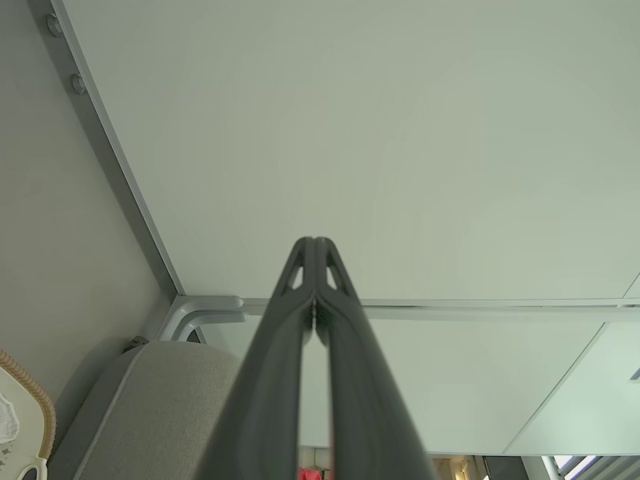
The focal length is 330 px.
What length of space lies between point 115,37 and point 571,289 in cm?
115.4

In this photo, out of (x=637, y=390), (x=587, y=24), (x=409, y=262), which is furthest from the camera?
(x=637, y=390)

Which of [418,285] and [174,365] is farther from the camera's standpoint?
[418,285]

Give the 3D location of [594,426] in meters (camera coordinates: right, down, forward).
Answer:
(1.018, 0.689, 1.168)

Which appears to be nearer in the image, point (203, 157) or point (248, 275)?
point (203, 157)

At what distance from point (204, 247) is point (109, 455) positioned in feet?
1.566

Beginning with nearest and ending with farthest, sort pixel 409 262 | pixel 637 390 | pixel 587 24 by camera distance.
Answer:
pixel 587 24, pixel 409 262, pixel 637 390

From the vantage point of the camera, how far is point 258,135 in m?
0.662

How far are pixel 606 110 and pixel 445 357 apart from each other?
29.14 inches

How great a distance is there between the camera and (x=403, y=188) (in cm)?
72.6

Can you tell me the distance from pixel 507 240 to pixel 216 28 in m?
0.745

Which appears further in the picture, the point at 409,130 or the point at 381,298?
the point at 381,298

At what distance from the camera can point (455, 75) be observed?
59.1 centimetres

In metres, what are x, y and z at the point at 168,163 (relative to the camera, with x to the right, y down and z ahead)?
(-0.326, -0.166, 0.695)

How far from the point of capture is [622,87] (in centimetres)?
56.6

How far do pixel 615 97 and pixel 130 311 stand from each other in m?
1.081

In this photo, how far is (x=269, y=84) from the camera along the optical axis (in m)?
0.609

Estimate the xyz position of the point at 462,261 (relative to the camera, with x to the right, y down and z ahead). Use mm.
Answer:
(353, 54, 824)

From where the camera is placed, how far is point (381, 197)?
0.740 m

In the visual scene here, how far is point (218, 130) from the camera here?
657 mm

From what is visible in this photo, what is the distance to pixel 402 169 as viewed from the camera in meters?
0.700

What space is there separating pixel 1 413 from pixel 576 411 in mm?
1563

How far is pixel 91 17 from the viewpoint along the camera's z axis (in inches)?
21.29
